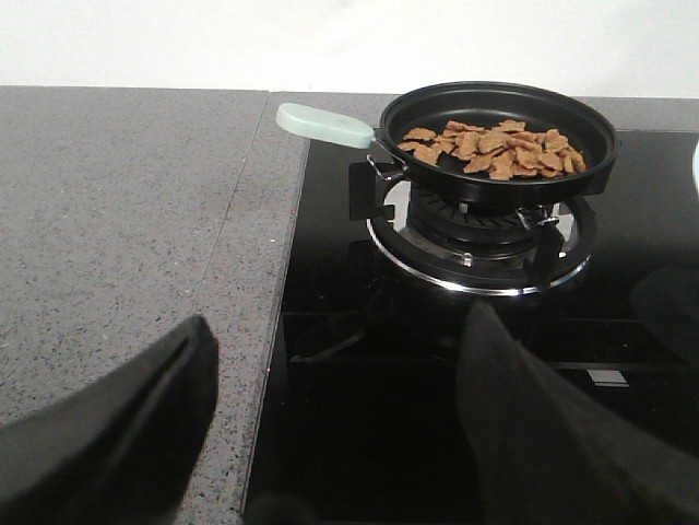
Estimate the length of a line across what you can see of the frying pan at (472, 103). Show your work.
True size ~ 21.4 cm
Opposite edges: (295, 133), (616, 151)
Size in pixels = sqrt((616 - 295)**2 + (151 - 133)**2) = 322 px
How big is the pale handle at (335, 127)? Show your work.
True size ~ 6.4 cm
Opposite edges: (276, 114), (374, 137)
Size in pixels = sqrt((374 - 276)**2 + (137 - 114)**2) = 101 px
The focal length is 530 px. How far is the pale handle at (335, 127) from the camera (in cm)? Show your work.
Depth = focal length * true size / size in pixels = 530 * 6.4 / 101 = 33.6 cm
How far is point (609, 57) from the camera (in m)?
0.63
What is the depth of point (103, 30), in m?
0.62
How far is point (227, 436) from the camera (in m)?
0.29
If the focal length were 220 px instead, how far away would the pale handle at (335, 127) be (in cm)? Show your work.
Depth = focal length * true size / size in pixels = 220 * 6.4 / 101 = 13.9 cm
